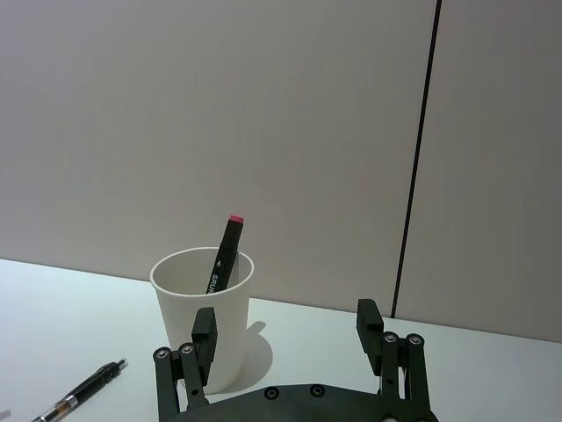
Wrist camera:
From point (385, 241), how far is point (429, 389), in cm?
Around 15.4 cm

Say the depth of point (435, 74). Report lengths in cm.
Around 32.2 cm

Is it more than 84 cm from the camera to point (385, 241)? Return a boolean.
False

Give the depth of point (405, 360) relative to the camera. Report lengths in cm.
Around 14.2 cm

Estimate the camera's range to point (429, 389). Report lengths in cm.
Around 33.2 cm

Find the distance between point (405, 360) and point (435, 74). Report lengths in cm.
Around 27.9 cm

